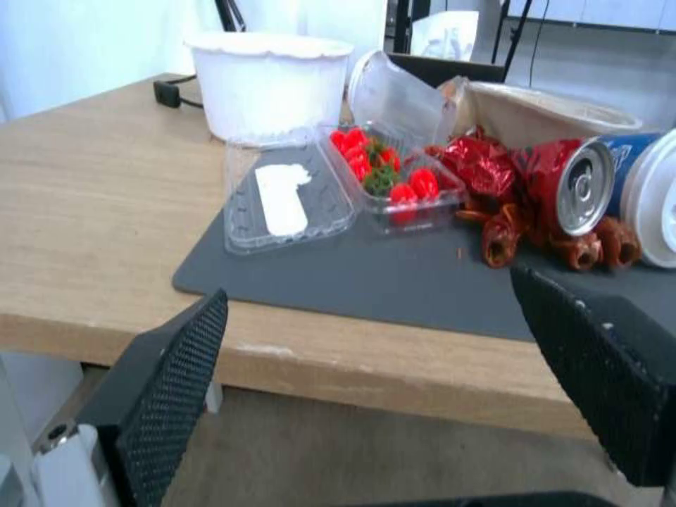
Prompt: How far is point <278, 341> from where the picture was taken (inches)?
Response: about 7.4 inches

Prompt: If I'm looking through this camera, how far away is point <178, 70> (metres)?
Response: about 0.761 metres

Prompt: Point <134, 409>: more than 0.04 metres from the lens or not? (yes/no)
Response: yes

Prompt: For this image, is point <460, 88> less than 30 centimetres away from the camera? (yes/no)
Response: no

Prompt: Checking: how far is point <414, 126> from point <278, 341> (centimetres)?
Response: about 34.0 centimetres

